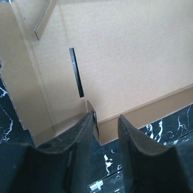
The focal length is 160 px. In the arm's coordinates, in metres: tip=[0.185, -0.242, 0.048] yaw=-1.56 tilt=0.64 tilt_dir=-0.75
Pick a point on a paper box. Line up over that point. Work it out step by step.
Paper box: at (142, 52)
Going straight down, the gripper lands at: (92, 104)
Offset right in the picture ≈ 0.061 m
Offset up in the picture ≈ 0.052 m
Picture right, in the arm's axes = (cos(yaw), sin(yaw)) = (cos(-1.56), sin(-1.56)) = (0.011, -1.000)
Picture up, in the arm's axes = (-sin(yaw), cos(yaw)) = (1.000, 0.011)
Move = offset right · picture right + offset up · picture up = 0.061 · (0.011, -1.000) + 0.052 · (1.000, 0.011) = (0.053, -0.060) m
Target = tip + move = (0.185, -0.242) + (0.053, -0.060) = (0.238, -0.302) m
Distance to move = √(0.053² + (-0.060)²) = 0.080 m
Already lined up (within 0.02 m)? 0.080 ≥ 0.02, so no
